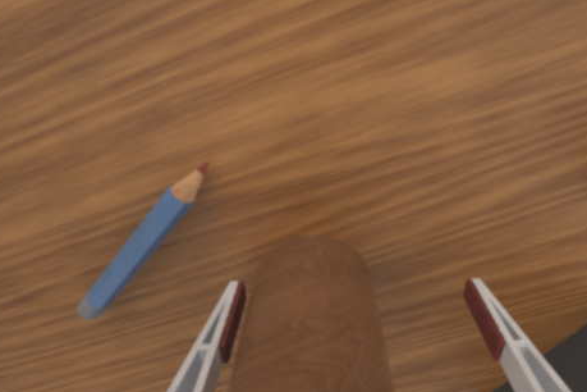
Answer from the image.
Expressed in the hand's own frame, the displacement to the pencil is 8 cm left, 2 cm up and 0 cm forward.
Compared with the fingertips, the spot at (536, 91) sits off to the side by 6 cm right.
The end-effector-frame vertical offset from the gripper line to the spot at (536, 91) comes out to 7 cm up.
